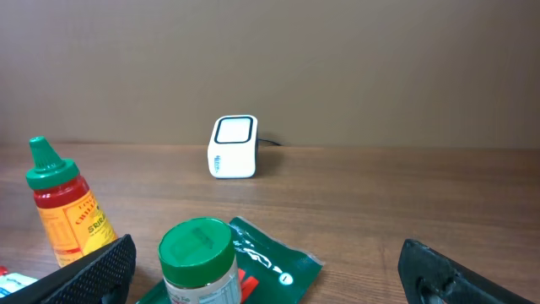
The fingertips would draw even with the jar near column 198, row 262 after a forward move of 0.090 meters.
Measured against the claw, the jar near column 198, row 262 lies left.
